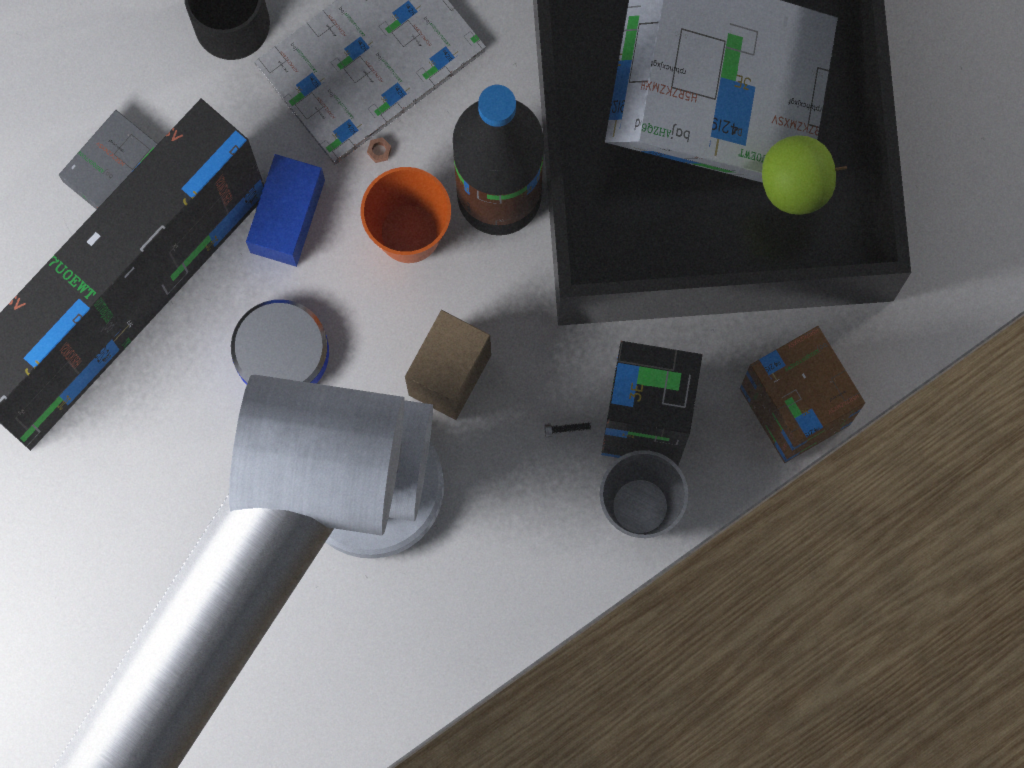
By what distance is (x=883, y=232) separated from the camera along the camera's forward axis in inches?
100.19

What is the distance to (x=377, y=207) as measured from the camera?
2560 mm

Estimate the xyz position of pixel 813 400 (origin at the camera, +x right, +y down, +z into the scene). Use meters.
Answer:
(0.255, 0.014, 2.451)

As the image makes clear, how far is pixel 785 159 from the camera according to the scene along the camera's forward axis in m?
2.48

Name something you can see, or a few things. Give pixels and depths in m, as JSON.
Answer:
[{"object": "bolt", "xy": [566, 428], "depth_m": 2.558}, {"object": "block", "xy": [285, 210], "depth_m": 2.555}]

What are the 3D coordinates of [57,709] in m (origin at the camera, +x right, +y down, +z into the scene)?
(-0.396, 0.283, 2.524)

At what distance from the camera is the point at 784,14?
253.4cm

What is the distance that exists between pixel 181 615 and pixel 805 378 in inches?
26.80

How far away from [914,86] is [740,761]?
3.381 ft

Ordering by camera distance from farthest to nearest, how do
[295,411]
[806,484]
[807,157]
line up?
[806,484] → [807,157] → [295,411]

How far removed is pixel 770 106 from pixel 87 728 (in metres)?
0.87

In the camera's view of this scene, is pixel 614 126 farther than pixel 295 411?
Yes

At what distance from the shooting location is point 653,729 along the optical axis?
11.065 ft

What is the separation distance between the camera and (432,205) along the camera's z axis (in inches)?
101.30

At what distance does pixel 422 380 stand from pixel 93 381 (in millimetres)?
309

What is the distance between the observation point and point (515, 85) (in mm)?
2623

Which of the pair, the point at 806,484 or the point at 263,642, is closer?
the point at 263,642

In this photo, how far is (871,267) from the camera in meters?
2.47
